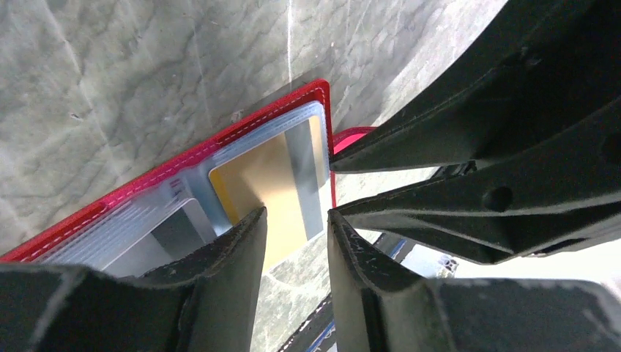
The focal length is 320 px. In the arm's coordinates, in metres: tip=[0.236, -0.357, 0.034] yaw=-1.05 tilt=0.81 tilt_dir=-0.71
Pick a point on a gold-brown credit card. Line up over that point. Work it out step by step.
Gold-brown credit card: at (267, 180)
Spot straight below the gripper: (279, 202)
Gap right in the image ≈ -0.005 m
Gap up in the image ≈ 0.017 m
Image right, in the arm's axes = (cos(yaw), sin(yaw)) = (cos(-1.05), sin(-1.05)) = (0.498, -0.867)
Image up, in the arm's axes = (-sin(yaw), cos(yaw)) = (0.867, 0.498)
Move = gap right × image right + gap up × image up = -0.005 × (0.498, -0.867) + 0.017 × (0.867, 0.498) = (0.012, 0.013) m
Target = tip + move = (0.236, -0.357) + (0.012, 0.013) = (0.248, -0.344) m
Distance to move = √(0.012² + 0.013²) = 0.018 m
Lined up to begin with (within 0.02 m)? 0.018 < 0.02, so yes
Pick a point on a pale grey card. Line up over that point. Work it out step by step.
Pale grey card: at (165, 233)
Spot straight below the gripper: (279, 202)
Gap right in the image ≈ -0.055 m
Gap up in the image ≈ 0.022 m (as if seen from straight overhead; perspective puts the point's pixel below the landing spot)
Image right, in the arm's axes = (cos(yaw), sin(yaw)) = (cos(-1.05), sin(-1.05)) = (0.498, -0.867)
Image up, in the arm's axes = (-sin(yaw), cos(yaw)) = (0.867, 0.498)
Move = gap right × image right + gap up × image up = -0.055 × (0.498, -0.867) + 0.022 × (0.867, 0.498) = (-0.008, 0.059) m
Target = tip + move = (0.236, -0.357) + (-0.008, 0.059) = (0.228, -0.298) m
Distance to move = √((-0.008)² + 0.059²) = 0.060 m
Lined up to begin with (within 0.02 m)? 0.060 ≥ 0.02, so no
